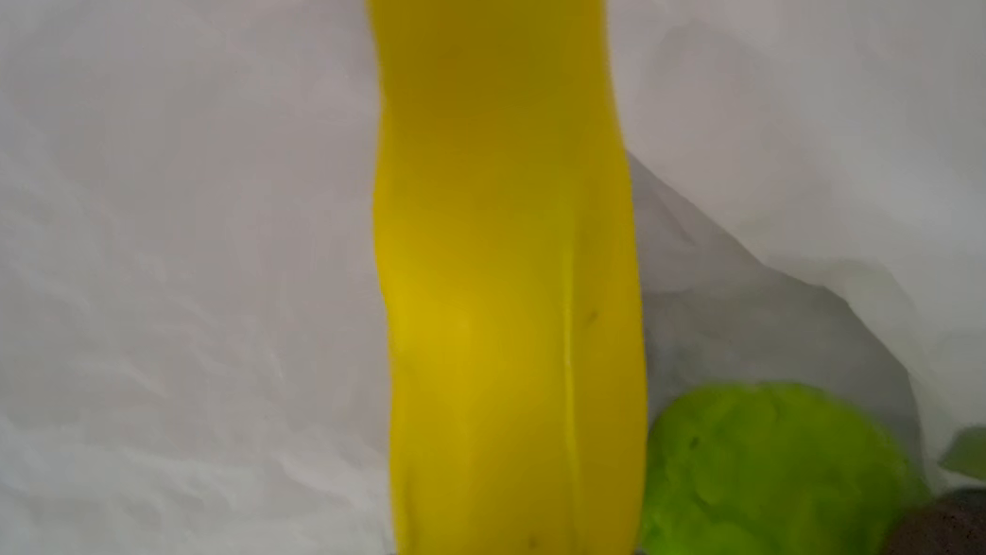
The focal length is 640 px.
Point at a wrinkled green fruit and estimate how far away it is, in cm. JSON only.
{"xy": [784, 486], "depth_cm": 14.6}
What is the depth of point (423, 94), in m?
0.07
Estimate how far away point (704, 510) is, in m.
0.15
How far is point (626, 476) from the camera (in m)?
0.07
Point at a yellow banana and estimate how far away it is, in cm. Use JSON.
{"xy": [506, 234], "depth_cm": 6.8}
